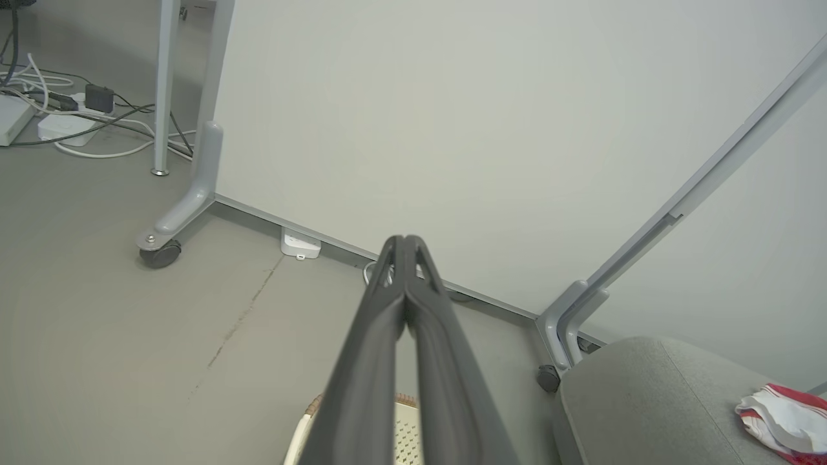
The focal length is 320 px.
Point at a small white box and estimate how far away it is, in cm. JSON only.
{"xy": [300, 246], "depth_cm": 77.6}
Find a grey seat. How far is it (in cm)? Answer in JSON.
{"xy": [650, 394], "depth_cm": 49.4}
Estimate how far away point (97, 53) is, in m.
1.133
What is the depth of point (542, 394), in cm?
78.2
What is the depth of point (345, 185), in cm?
69.8
